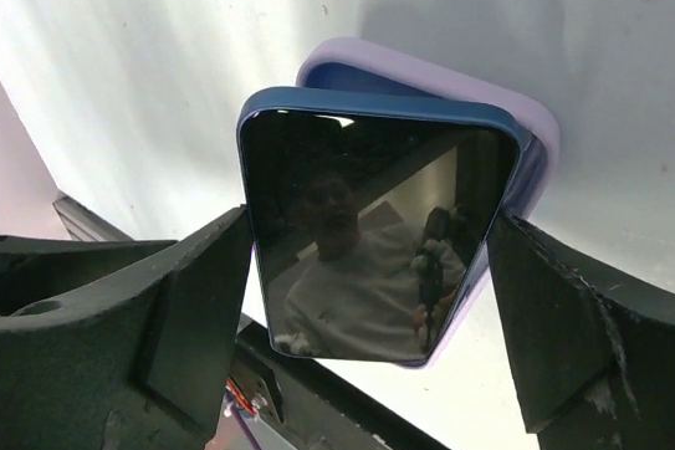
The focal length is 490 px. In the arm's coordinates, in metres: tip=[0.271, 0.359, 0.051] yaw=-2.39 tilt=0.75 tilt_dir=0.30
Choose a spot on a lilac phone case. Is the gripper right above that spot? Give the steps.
Lilac phone case: at (537, 128)
Where the gripper would land: (363, 213)
Error right in the image ≈ 0.039 m
Error up in the image ≈ 0.031 m
Image right, in the arm's axes = (cos(yaw), sin(yaw)) = (cos(-2.39), sin(-2.39)) = (-0.731, -0.683)
Image up, in the arm's axes = (-sin(yaw), cos(yaw)) = (0.683, -0.731)
Move = error right × image right + error up × image up = 0.039 × (-0.731, -0.683) + 0.031 × (0.683, -0.731) = (-0.007, -0.049) m
Goal = tip + move = (0.271, 0.359) + (-0.007, -0.049) = (0.264, 0.310) m
Distance to move = √((-0.007)² + (-0.049)²) = 0.049 m
Lined up (within 0.02 m)? 0.049 ≥ 0.02, so no
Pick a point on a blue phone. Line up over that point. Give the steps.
Blue phone: at (358, 185)
Where the gripper would land: (363, 213)
Error right in the image ≈ 0.008 m
Error up in the image ≈ 0.020 m
Image right, in the arm's axes = (cos(yaw), sin(yaw)) = (cos(-2.39), sin(-2.39)) = (-0.731, -0.683)
Image up, in the arm's axes = (-sin(yaw), cos(yaw)) = (0.683, -0.731)
Move = error right × image right + error up × image up = 0.008 × (-0.731, -0.683) + 0.020 × (0.683, -0.731) = (0.008, -0.020) m
Goal = tip + move = (0.271, 0.359) + (0.008, -0.020) = (0.279, 0.339) m
Distance to move = √(0.008² + (-0.020)²) = 0.022 m
Lined up before moving (within 0.02 m)? 0.022 ≥ 0.02, so no
